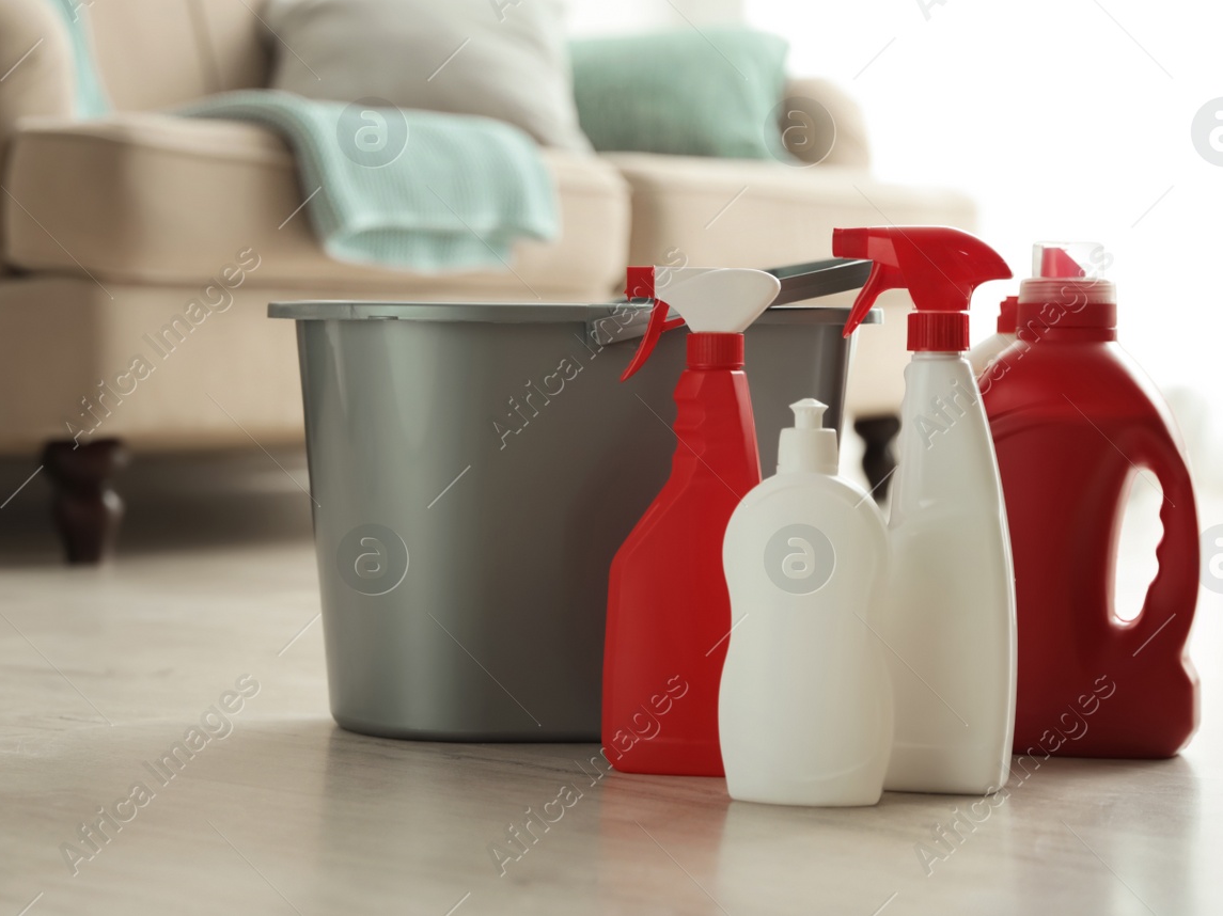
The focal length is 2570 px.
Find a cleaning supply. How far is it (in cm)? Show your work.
Pixel: (944, 525)
Opposite edges: (924, 229), (959, 792)
Size in pixels = √((959 − 924)² + (792 − 229)²) = 564 px
True size ≈ 28.9 cm
Depth = focal length × true size ÷ size in pixels = 2570 × 28.9 ÷ 564 = 131.7 cm
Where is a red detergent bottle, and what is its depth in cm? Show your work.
Pixel: (1081, 515)
Opposite edges: (1055, 243), (1116, 756)
Size in pixels = √((1116 − 1055)² + (756 − 243)²) = 517 px
True size ≈ 28.3 cm
Depth = focal length × true size ÷ size in pixels = 2570 × 28.3 ÷ 517 = 140.7 cm
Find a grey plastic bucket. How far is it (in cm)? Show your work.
Pixel: (500, 494)
Opposite edges: (330, 699), (771, 310)
Size in pixels = √((771 − 330)² + (699 − 310)²) = 588 px
True size ≈ 32.7 cm
Depth = focal length × true size ÷ size in pixels = 2570 × 32.7 ÷ 588 = 142.9 cm
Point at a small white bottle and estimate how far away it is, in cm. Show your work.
Pixel: (804, 631)
Opposite edges: (804, 399), (804, 802)
Size in pixels = 802 − 399 = 403 px
True size ≈ 20.2 cm
Depth = focal length × true size ÷ size in pixels = 2570 × 20.2 ÷ 403 = 128.8 cm
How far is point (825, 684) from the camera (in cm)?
127.4
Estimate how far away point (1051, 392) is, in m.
1.412
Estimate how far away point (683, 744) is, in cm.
136.2
